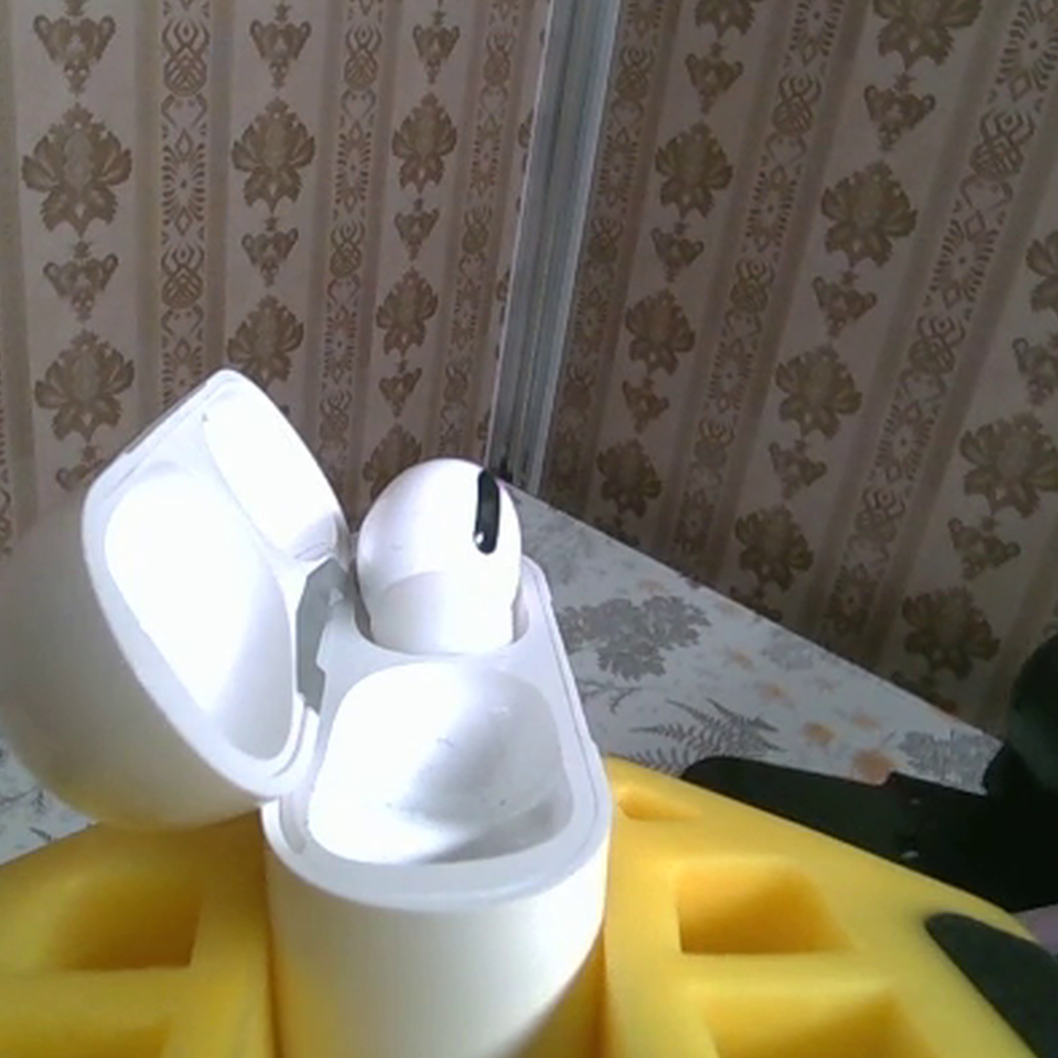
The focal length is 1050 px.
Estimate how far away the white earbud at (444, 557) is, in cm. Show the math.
Physical size ~ 1.4 cm
Edge pixels: (358, 557), (519, 557)
Size in the image = 519 - 358 = 161 px
Depth = focal length * physical size / size in the image = 1050 * 1.4 / 161 = 9.1 cm
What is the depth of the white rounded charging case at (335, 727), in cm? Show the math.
Physical size ~ 4.3 cm
Edge pixels: (108, 468), (593, 1021)
Size in the image = sqrt((593 - 108)**2 + (1021 - 468)**2) = 736 px
Depth = focal length * physical size / size in the image = 1050 * 4.3 / 736 = 6.1 cm
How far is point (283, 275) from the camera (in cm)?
73.7
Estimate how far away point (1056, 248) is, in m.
0.65
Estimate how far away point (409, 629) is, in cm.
8.2
